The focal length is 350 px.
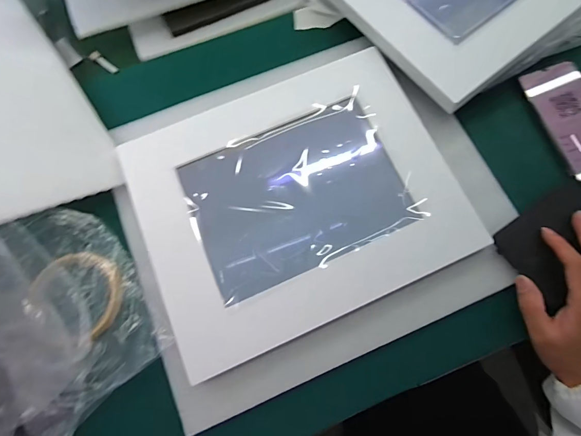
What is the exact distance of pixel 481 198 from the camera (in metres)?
0.345

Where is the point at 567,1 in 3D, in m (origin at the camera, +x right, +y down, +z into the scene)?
(0.293, -0.228, 0.346)

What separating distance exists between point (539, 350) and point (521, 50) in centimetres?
30.1

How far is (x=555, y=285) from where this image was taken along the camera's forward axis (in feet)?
1.006

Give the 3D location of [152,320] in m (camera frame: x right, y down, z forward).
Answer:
(-0.131, 0.098, 0.353)

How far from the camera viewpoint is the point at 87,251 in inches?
14.74

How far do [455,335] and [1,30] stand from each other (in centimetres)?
59.3

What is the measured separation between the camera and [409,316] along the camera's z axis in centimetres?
32.3

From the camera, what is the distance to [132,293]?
367 millimetres

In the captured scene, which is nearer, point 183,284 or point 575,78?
point 183,284

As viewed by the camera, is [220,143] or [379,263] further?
[220,143]

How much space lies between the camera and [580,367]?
11.75 inches

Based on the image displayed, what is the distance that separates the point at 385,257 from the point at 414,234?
3.8 centimetres

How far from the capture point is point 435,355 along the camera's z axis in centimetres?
32.6

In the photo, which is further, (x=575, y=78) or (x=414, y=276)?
(x=575, y=78)

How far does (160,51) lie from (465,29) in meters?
0.364

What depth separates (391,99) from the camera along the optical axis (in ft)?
1.199

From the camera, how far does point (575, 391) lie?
298 millimetres

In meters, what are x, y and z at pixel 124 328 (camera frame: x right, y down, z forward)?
(-0.157, 0.106, 0.357)

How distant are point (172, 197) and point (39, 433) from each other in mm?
235

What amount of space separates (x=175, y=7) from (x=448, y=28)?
33.0 cm
